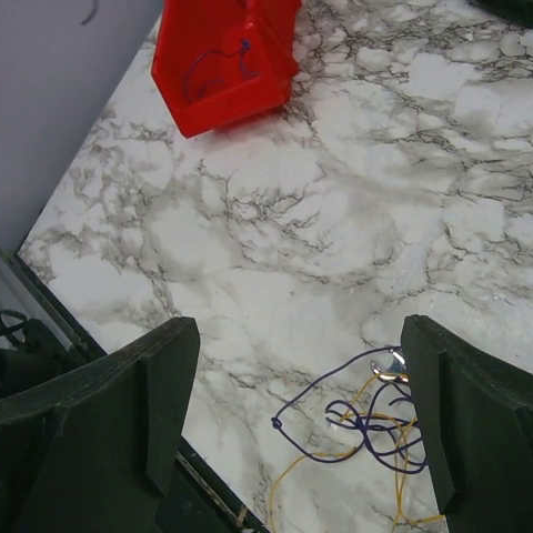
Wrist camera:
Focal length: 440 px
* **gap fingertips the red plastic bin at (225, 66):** 42cm
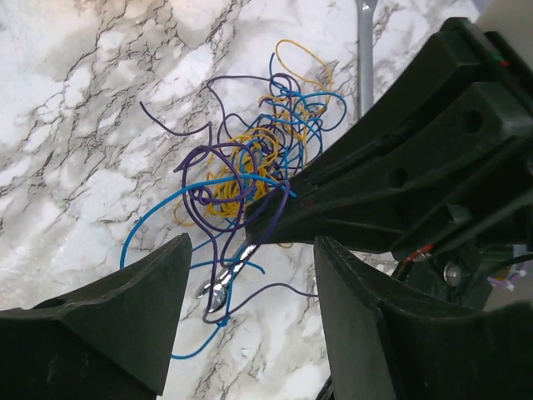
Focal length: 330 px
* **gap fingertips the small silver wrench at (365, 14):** 35cm
